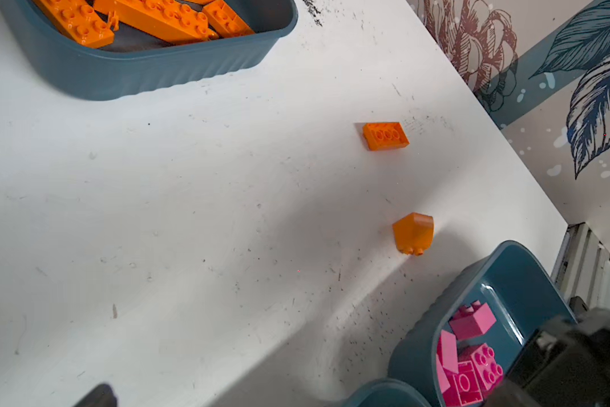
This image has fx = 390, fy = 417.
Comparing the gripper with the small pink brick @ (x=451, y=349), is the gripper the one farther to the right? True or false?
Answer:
False.
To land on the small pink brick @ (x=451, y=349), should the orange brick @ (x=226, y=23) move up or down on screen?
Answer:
Down.
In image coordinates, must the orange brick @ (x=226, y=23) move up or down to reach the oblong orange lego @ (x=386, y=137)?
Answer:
Down.
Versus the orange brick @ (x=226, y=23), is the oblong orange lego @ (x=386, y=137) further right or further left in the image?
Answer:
Right.
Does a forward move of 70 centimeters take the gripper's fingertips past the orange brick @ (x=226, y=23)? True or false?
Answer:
True.
